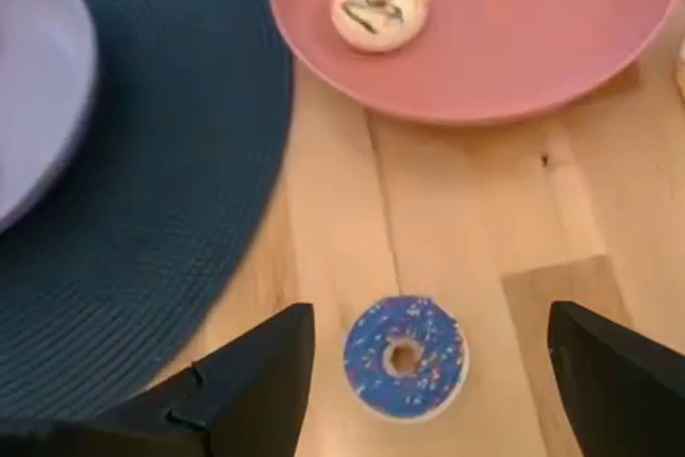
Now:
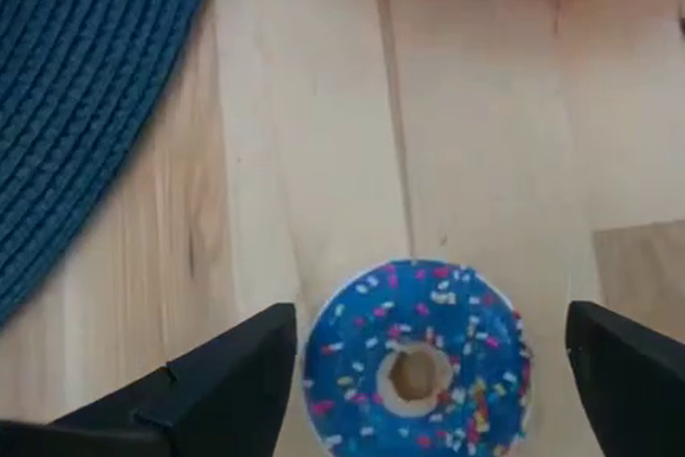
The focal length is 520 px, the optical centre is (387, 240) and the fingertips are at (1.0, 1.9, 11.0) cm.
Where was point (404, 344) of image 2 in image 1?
[396, 339]
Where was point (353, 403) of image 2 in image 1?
[370, 369]
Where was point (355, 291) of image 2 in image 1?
[369, 313]
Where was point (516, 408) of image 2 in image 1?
[454, 365]
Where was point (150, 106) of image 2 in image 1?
[252, 230]
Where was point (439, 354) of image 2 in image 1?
[414, 343]
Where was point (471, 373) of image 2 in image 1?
[430, 350]
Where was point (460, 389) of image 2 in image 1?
[425, 359]
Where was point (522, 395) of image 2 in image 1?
[458, 359]
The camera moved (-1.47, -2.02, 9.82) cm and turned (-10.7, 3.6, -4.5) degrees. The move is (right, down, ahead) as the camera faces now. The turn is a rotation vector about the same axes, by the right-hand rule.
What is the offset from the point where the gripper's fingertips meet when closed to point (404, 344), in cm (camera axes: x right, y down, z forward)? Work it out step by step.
In image 1: (396, 339)
Lens distortion: small
With the camera's turn undone = (396, 339) rotated by (10.7, -3.6, 4.5) degrees = (359, 240)
Disparity in y = 240 - 344 = -104 px
Pixels from centre = 240 - 240 = 0 px
Depth = (focal length * move down - pixels from centre * move ahead) / disparity = (520 * (-2.02) - 0 * 9.82) / (-104) = (-1050.4 - 0) / (-104) = -1050.4 / (-104) = 10.1 cm
Right of the camera = (x - centre x) * depth / focal length = (404 - 387) * 10.1 / 520 = 0.3 cm
Down from the camera = (y - centre y) * depth / focal length = (344 - 240) * 10.1 / 520 = 2.0 cm
From the fingertips = (right, down, depth) - fingertips = (0.3, 2.0, 10.1) - (1.0, 1.9, 11.0) = (-0.7, 0.1, -0.9) cm
Is that point where the fingertips would close? yes
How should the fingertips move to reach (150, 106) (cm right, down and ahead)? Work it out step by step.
In image 1: (252, 230)
Lens distortion: small
With the camera's turn undone = (252, 230) rotated by (10.7, -3.6, 4.5) degrees = (218, 118)
Disparity in x = 218 - 150 = 68 px
Pixels from centre = 218 - 387 = -169 px
Depth = (focal length * move right - pixels from centre * move ahead) / disparity = (520 * (-1.47) - (-169) * 9.82) / 68 = (-764.4 - (-1659.58)) / 68 = 895.18 / 68 = 13.2 cm
Right of the camera = (x - centre x) * depth / focal length = (150 - 387) * 13.2 / 520 = -6.0 cm
Down from the camera = (y - centre y) * depth / focal length = (106 - 240) * 13.2 / 520 = -3.4 cm
From the fingertips = (right, down, depth) - fingertips = (-6.0, -3.4, 13.2) - (1.0, 1.9, 11.0) = (-7.0, -5.3, 2.2) cm
Is that point where the fingertips would close? no
